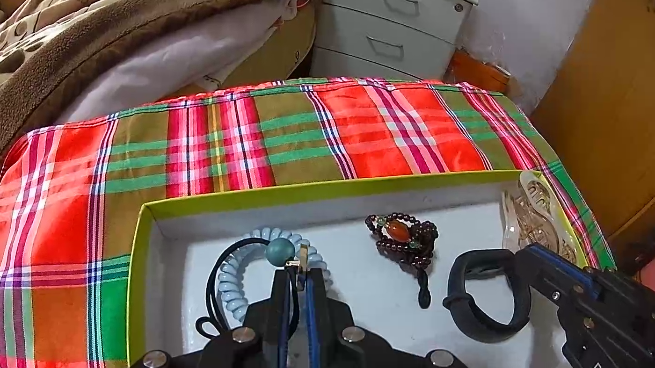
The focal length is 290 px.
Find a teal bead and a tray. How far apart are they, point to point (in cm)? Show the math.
Teal bead: pixel (280, 250), depth ≈ 13.6 cm
Tray: pixel (182, 235), depth ≈ 14.0 cm
Difference in the image plane ≈ 5.2 cm
Depth difference = 14.0 − 13.6 = 0.4 cm
Distance = √(difference in the image plane² + depth difference²) = √(5.2² + 0.4²) = 5.2 cm
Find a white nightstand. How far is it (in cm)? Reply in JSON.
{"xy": [389, 20], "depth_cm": 62.0}
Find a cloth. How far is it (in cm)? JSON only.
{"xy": [75, 256], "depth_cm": 12.8}
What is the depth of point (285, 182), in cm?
17.3
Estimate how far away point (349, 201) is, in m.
0.15
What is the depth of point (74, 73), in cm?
24.3
